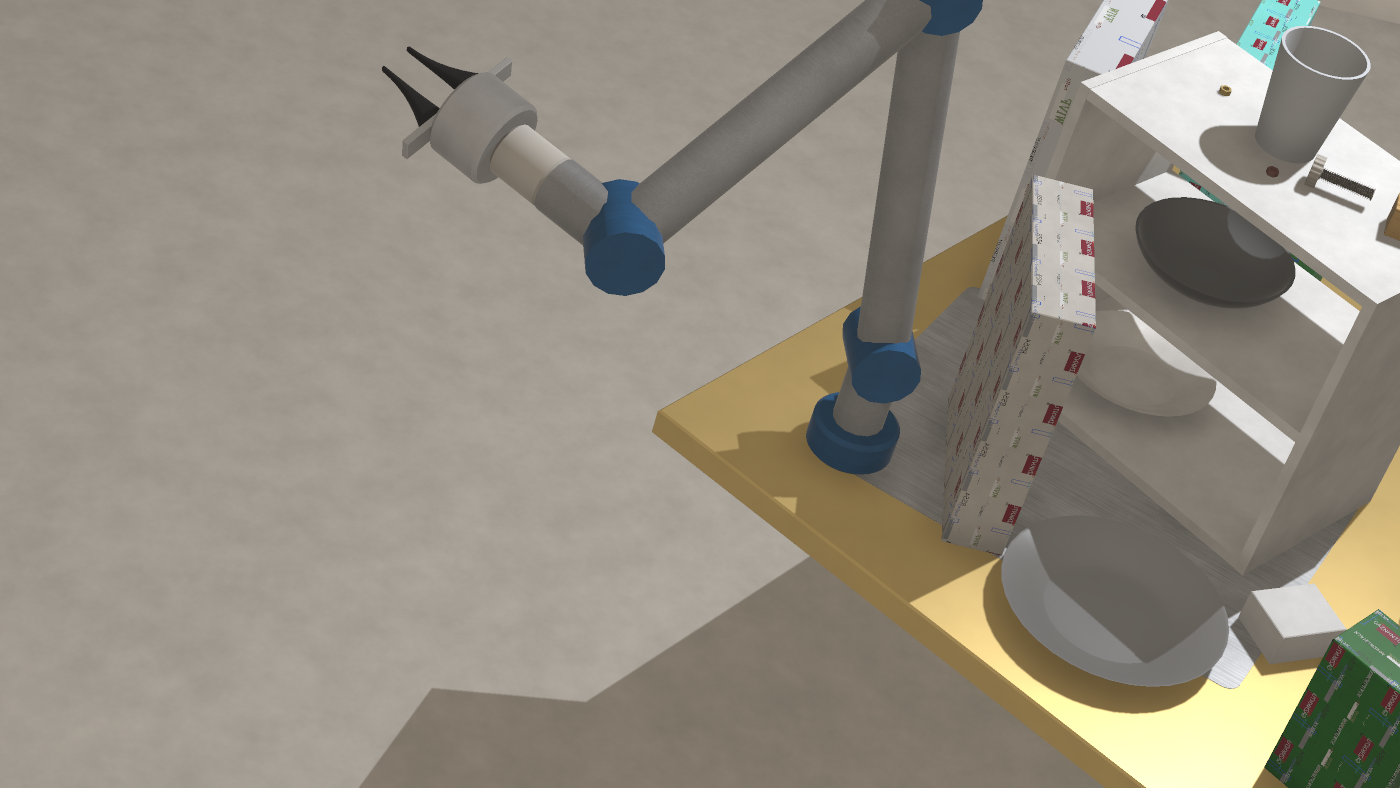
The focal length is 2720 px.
Tell me how far into the scene the box located at (x=1019, y=364) sits, measured from the camera. 7.4 ft
Report the point-to-point distance between the plate located at (x=1115, y=601) and the box located at (x=1019, y=364). 0.8 ft
From this vantage point, how far off is the plate located at (x=1115, y=601)? 7.8 ft
Guess how far the bowl located at (x=1212, y=253) is from the lens. 8.3 ft
4 ft: is the point at (x=1363, y=147) farther than that from the camera? True or false? True
In terms of distance to the camera, which is greater: the point at (x=614, y=449) or the point at (x=1357, y=550)? The point at (x=614, y=449)
How distant is the point at (x=1363, y=147) from the bowl located at (x=1212, y=253)? 0.6 ft
